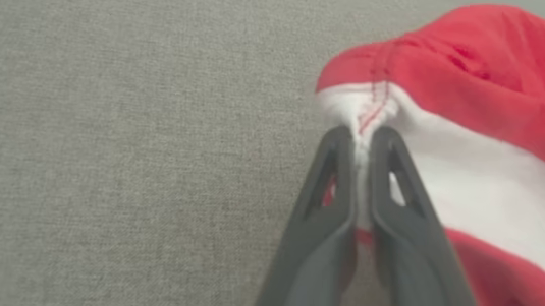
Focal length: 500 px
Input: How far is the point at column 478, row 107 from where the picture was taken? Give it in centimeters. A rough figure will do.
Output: 11cm.
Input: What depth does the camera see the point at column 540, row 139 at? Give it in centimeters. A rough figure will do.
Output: 12cm.
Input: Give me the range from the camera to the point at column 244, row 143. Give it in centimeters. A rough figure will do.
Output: 22cm.
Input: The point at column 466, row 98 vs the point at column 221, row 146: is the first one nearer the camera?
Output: Yes.
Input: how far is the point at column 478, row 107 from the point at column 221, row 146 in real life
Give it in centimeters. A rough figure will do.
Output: 12cm.
